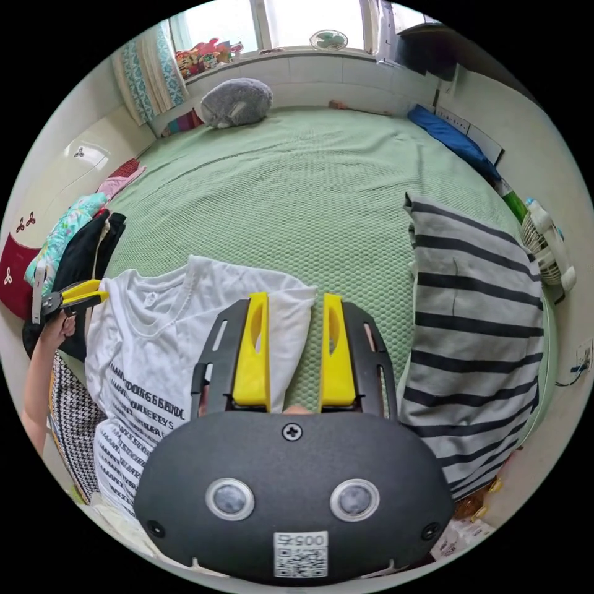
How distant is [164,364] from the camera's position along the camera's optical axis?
179mm

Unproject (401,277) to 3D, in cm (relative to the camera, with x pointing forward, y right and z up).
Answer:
(17.9, 12.3, 2.5)

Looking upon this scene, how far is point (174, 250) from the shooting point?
24.9 cm

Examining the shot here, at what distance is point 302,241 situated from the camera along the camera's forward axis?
21.1cm

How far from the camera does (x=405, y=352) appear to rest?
0.153 m

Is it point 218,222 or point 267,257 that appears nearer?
point 267,257

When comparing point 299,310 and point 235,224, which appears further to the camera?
point 235,224

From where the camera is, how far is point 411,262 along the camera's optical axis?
177mm

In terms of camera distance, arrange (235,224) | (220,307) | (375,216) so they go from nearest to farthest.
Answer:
(220,307), (375,216), (235,224)

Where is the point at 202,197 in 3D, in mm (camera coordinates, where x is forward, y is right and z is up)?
(285, -193, 205)

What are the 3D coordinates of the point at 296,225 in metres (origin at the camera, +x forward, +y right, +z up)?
(0.224, 0.000, 0.100)

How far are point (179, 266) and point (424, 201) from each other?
0.324 m

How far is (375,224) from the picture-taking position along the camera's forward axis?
0.690 feet

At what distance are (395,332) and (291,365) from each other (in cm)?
11.1

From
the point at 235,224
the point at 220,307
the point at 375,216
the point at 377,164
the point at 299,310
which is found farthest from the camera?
the point at 377,164

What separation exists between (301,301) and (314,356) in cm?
5.6

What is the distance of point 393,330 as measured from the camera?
16.2 cm

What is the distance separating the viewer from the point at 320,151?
316mm

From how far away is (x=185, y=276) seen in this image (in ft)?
0.671

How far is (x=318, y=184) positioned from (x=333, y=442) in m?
0.326

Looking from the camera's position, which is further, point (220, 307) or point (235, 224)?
point (235, 224)

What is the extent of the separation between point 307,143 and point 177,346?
546 millimetres

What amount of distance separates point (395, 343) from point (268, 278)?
150mm
